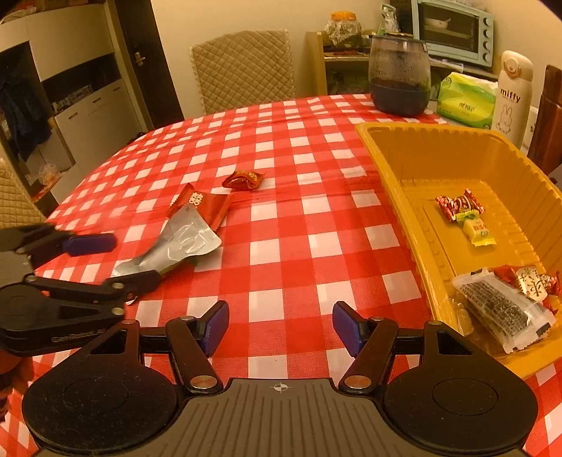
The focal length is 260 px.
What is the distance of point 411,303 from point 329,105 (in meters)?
0.454

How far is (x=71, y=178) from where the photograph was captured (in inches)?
64.92

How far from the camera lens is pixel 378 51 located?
36.2cm

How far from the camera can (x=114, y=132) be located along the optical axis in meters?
2.172

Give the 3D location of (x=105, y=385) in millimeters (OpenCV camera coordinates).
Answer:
(-43, 35, 47)

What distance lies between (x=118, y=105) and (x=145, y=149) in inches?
101.32

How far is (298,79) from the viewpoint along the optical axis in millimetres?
1142

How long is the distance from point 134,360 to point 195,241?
0.601 ft

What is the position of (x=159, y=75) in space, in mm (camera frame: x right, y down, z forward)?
(-1384, -1923, 2339)

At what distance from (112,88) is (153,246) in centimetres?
296.2

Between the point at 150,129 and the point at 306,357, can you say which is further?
the point at 150,129

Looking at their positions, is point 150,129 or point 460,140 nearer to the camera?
point 460,140

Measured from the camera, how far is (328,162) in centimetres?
32.9

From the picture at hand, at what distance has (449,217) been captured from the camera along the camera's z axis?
0.731ft

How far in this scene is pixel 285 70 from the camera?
94.7 cm

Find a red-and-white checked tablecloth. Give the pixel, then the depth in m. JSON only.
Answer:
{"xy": [281, 246], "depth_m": 0.241}

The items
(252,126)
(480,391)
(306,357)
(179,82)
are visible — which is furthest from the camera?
(179,82)

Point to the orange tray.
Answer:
(393,169)
